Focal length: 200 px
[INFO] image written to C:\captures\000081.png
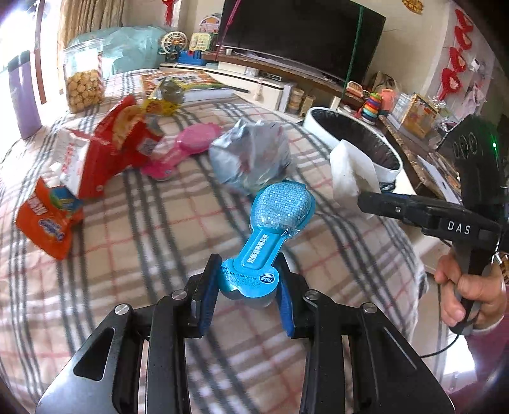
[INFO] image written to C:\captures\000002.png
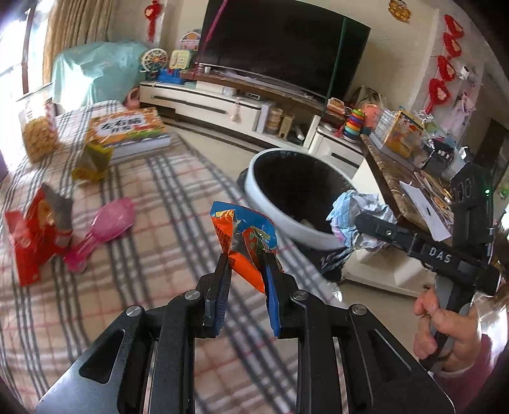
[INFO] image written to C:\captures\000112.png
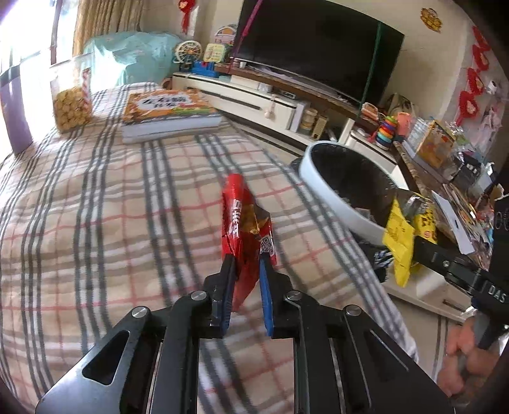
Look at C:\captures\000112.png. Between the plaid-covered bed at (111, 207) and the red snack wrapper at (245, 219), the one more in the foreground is the red snack wrapper.
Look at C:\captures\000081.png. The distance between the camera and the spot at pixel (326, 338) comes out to 0.052 metres.
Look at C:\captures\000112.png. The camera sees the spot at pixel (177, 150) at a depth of 0.229 metres.
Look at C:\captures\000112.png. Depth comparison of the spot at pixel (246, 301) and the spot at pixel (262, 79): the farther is the spot at pixel (262, 79).
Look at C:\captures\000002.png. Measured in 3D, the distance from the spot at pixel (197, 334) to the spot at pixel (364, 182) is 1.039 metres.
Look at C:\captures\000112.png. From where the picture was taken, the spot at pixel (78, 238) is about 0.129 metres away.
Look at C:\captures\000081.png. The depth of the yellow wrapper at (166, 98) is 0.222 metres.
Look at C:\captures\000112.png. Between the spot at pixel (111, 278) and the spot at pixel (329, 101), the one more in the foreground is the spot at pixel (111, 278).
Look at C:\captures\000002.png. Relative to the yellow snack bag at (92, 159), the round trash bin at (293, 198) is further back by 0.211 metres.
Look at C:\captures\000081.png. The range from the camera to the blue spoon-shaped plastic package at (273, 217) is 0.124 metres.
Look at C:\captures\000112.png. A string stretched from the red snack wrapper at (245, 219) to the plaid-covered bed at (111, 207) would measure 0.135 metres.
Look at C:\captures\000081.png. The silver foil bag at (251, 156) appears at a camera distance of 0.142 metres.
